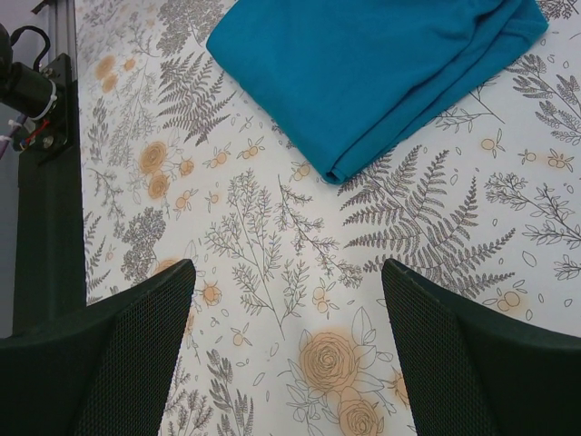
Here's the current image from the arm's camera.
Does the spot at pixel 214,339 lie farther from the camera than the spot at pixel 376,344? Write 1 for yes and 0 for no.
1
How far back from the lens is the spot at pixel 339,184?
28.5 centimetres.
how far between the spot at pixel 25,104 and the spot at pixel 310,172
44.1 centimetres.
